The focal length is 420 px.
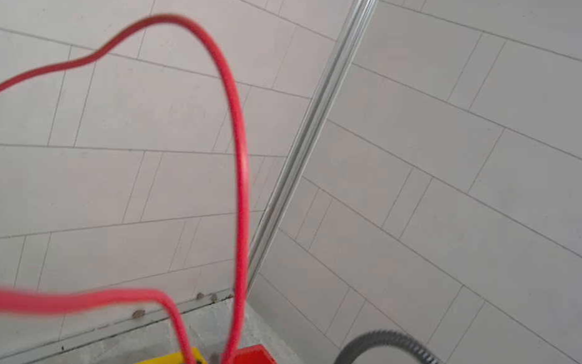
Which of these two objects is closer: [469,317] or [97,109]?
[97,109]

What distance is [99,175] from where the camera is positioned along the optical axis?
1.866 feet

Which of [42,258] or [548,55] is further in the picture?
[548,55]

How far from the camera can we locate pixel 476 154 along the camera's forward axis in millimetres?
767

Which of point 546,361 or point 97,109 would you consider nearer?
point 97,109

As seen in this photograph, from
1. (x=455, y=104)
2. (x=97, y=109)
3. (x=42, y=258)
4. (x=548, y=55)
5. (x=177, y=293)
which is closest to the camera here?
(x=97, y=109)

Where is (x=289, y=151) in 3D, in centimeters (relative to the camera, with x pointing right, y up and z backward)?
(-1.2, 6.1, -89.8)

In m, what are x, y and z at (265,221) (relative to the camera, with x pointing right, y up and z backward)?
(-0.065, -0.081, -0.959)

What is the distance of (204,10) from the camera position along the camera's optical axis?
0.56 m

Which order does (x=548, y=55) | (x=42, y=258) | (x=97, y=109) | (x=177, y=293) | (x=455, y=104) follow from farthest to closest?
(x=177, y=293), (x=455, y=104), (x=548, y=55), (x=42, y=258), (x=97, y=109)

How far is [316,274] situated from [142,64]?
1.886 feet

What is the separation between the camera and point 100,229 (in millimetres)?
622

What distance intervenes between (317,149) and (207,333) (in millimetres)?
414

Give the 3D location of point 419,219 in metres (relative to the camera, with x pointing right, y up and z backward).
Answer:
(0.218, -0.059, -0.820)

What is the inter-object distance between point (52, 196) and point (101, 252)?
0.15 meters

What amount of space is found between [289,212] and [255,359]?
317 millimetres

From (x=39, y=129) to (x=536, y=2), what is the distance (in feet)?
2.46

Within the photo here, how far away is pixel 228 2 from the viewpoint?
590mm

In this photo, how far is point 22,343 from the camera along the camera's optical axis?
1.996 ft

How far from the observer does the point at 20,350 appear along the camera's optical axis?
0.61 meters

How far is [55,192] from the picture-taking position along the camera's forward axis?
1.729 feet

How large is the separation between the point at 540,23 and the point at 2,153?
31.04 inches

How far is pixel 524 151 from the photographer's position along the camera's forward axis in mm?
730
